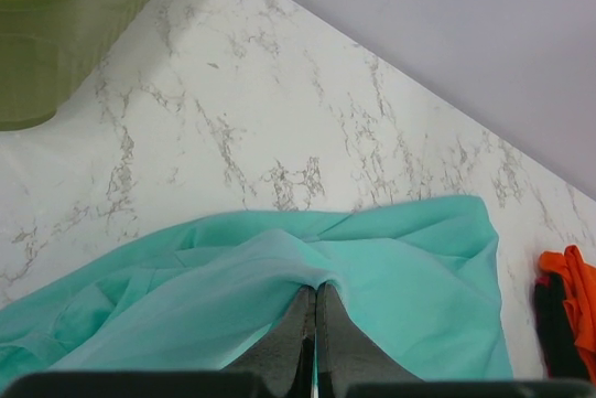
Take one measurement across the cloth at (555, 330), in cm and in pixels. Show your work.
Real size ≈ 4.1 cm
Edge pixels: (538, 336), (570, 327)
Apparent size = √((570 - 538)² + (336 - 327)²) = 33 px
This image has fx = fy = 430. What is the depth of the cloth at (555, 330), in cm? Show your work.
Depth = focal length · real size / apparent size = 430 · 4.1 / 33 = 53.4 cm
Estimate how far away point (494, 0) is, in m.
0.522
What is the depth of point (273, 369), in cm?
8.0
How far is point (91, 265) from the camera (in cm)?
33.6
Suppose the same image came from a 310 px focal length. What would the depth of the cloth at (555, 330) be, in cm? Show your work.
Depth = focal length · real size / apparent size = 310 · 4.1 / 33 = 38.5 cm
